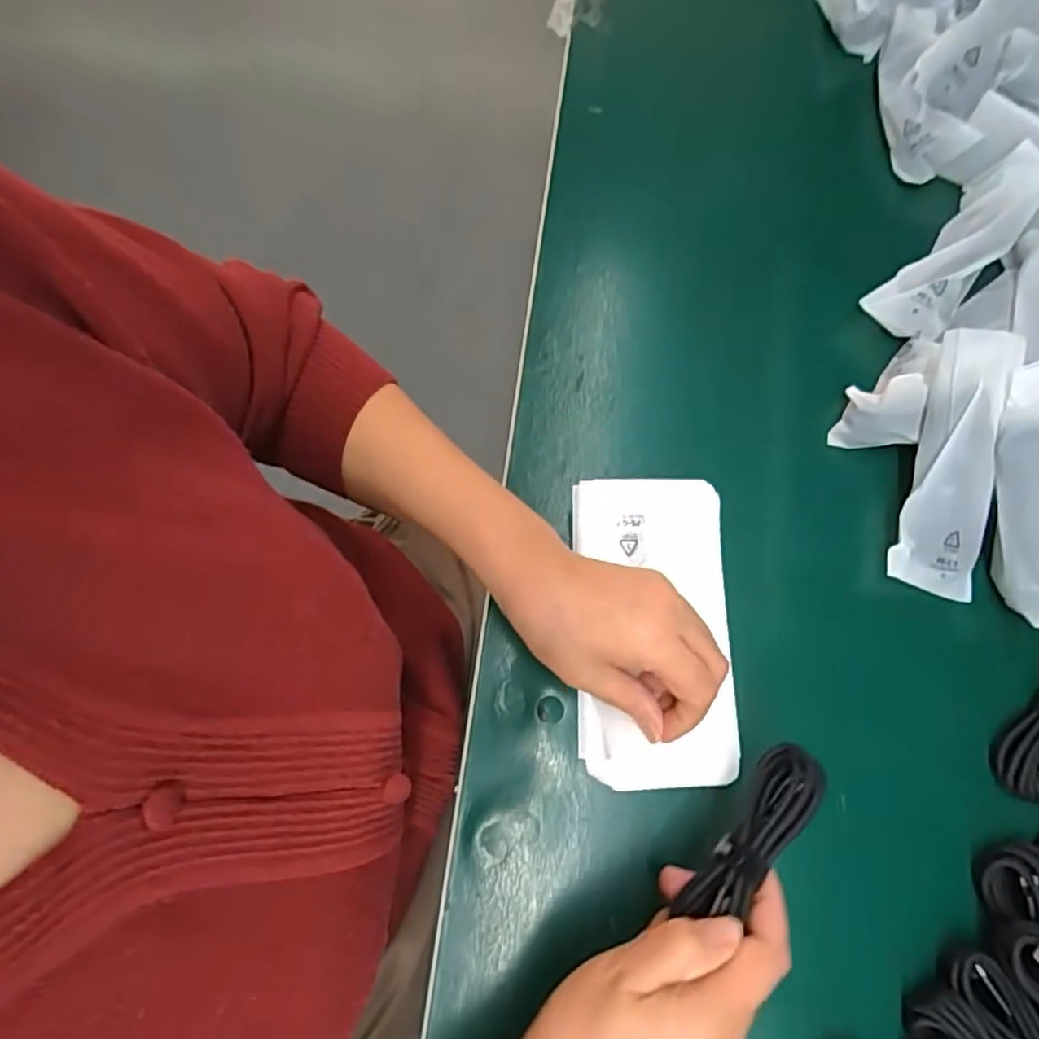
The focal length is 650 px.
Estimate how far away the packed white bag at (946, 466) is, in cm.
38.2
